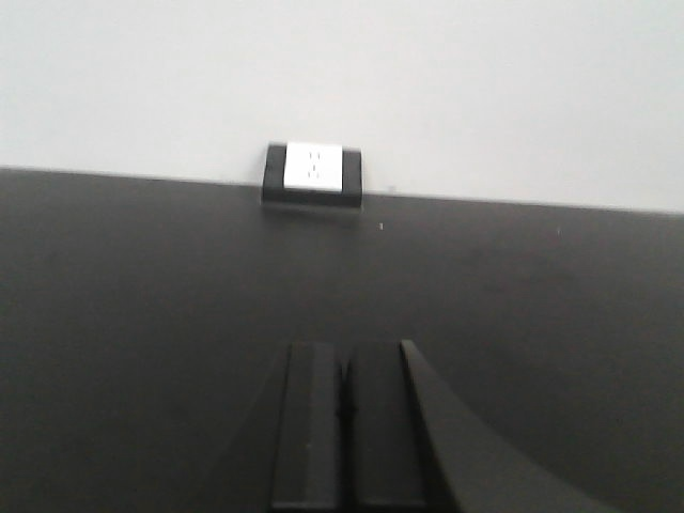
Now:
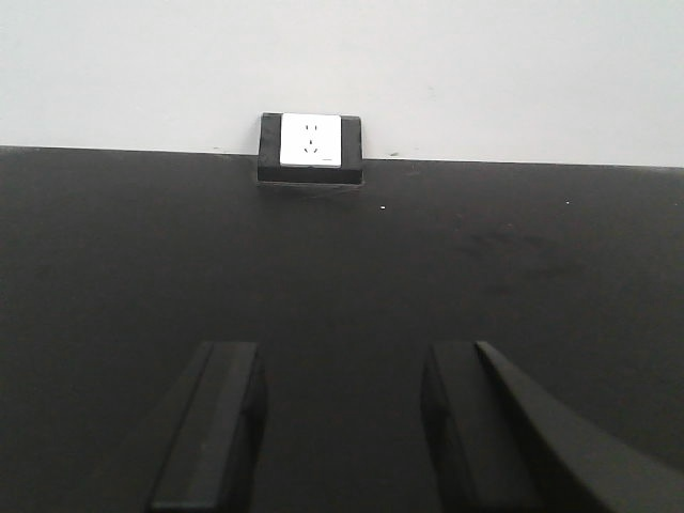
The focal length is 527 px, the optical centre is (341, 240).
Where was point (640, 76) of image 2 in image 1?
[619, 120]
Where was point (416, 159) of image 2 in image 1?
[412, 194]
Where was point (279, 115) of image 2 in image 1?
[284, 146]
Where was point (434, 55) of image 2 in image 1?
[429, 94]
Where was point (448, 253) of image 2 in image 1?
[446, 262]
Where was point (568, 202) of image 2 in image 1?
[559, 230]
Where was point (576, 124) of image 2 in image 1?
[563, 164]
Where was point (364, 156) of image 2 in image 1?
[364, 187]
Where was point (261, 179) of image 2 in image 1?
[265, 200]
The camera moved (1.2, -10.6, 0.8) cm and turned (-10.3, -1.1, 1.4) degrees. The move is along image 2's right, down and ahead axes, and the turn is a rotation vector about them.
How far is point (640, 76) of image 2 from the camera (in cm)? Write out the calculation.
Same point in image 1: (619, 120)
Lens distortion: small
With the camera's turn undone = (619, 120) rotated by (10.3, 1.1, -1.4) degrees = (645, 5)
Disparity in y = 5 - 76 = -71 px
Pixels from centre = 5 - 240 = -235 px
Depth = (focal length × move down - pixels from centre × move ahead) / disparity = (527 × (-10.6) - (-235) × 0.8) / (-71) = (-5586.2 - (-188)) / (-71) = -5398.2 / (-71) = 76.0 cm
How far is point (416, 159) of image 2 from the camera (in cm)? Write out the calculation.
Same point in image 1: (412, 194)
Lens distortion: small
With the camera's turn undone = (412, 194) rotated by (10.3, 1.1, -1.4) degrees = (423, 94)
Disparity in y = 94 - 159 = -65 px
Pixels from centre = 94 - 240 = -146 px
Depth = (focal length × move down - pixels from centre × move ahead) / disparity = (527 × (-10.6) - (-146) × 0.8) / (-65) = (-5586.2 - (-116.8)) / (-65) = -5469.4 / (-65) = 84.1 cm
